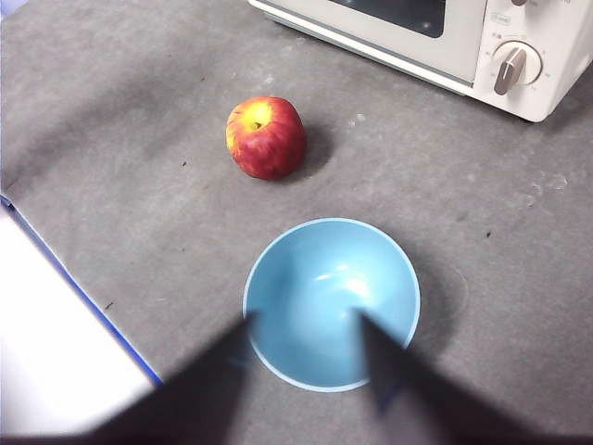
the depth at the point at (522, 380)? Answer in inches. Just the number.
11.2
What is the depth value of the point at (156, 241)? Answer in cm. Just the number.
40.1
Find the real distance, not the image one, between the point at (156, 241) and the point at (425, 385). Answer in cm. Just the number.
36.1
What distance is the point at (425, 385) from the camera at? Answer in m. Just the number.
0.079
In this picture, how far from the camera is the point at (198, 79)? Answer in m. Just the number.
0.500
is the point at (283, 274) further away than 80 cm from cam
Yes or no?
no
